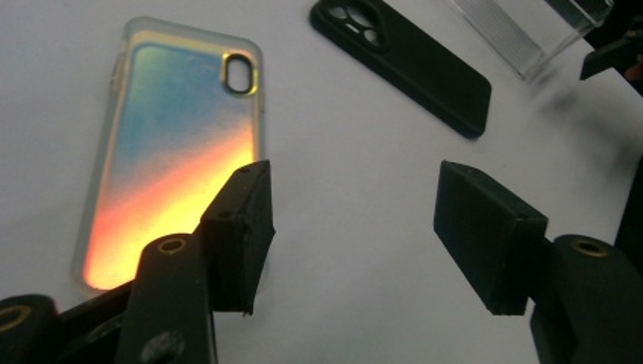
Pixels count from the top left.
point (413, 103) distance to camera: 0.253 meters
depth order the shiny rainbow phone case at (170, 149) vs the black phone case at (410, 58) - farther: the black phone case
point (9, 138) camera range: 0.137 meters
depth at point (190, 273): 0.061 meters
point (305, 105) range from camera: 0.210 meters
closer one (point (520, 146), point (116, 56)): point (116, 56)
point (169, 52) distance from lens: 0.186 meters
est. distance point (190, 273) to the black phone case at (410, 58): 0.248 meters
